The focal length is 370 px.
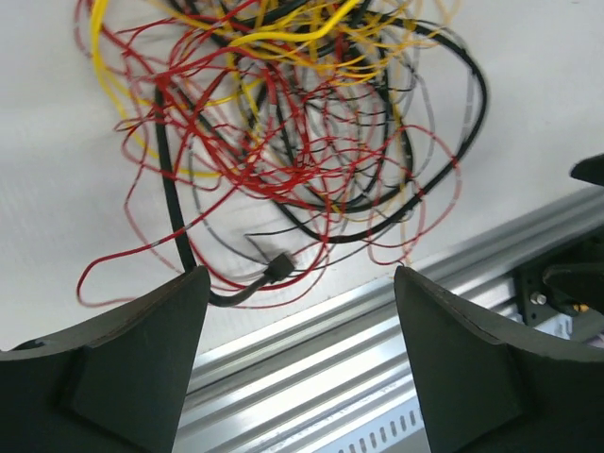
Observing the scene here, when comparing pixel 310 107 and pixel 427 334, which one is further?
pixel 310 107

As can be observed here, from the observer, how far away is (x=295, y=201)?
27.8cm

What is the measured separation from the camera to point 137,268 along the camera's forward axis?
0.831ft

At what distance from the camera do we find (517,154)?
35.2 cm

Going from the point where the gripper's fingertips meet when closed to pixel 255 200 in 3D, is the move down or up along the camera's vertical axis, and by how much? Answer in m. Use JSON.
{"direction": "up", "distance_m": 0.041}

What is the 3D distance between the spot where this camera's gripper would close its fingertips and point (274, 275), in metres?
0.12

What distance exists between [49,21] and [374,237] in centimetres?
26.4

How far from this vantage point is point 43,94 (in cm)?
22.0

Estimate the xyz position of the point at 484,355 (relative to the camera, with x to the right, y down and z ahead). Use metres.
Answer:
(0.038, 0.025, 0.076)

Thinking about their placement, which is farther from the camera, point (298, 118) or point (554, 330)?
point (554, 330)

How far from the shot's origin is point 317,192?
0.29 meters

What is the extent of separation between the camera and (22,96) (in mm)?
217

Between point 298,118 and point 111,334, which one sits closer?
point 111,334

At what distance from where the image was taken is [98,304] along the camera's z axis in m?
0.25

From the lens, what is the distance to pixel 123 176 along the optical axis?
24.2 centimetres

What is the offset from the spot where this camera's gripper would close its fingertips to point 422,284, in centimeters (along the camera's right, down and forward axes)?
(4.0, 0.0, -3.0)

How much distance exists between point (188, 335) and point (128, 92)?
0.18m

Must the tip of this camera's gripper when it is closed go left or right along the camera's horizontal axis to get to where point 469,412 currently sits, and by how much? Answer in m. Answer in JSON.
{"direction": "right", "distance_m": 0.040}

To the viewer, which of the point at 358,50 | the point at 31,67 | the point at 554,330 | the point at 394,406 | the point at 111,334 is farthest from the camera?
the point at 554,330

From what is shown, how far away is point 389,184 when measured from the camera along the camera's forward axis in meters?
0.31

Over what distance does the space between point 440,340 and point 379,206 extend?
0.709 ft

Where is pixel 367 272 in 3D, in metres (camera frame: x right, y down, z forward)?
(0.055, 0.034, 0.317)

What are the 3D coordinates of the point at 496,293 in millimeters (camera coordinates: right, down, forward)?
(195, 62, 372)

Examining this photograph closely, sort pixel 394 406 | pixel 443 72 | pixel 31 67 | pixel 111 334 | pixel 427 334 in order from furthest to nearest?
pixel 394 406, pixel 443 72, pixel 31 67, pixel 427 334, pixel 111 334

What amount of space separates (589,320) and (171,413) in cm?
48.8

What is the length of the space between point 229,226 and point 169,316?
16.6cm

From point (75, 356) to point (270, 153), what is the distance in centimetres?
22.2
